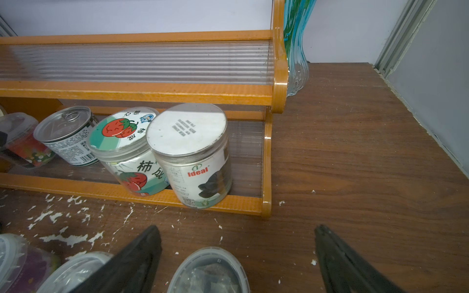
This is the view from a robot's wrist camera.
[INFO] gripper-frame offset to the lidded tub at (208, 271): 2 centimetres to the left; 7 centimetres down; 2 centimetres forward
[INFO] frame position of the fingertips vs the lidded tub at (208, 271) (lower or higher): higher
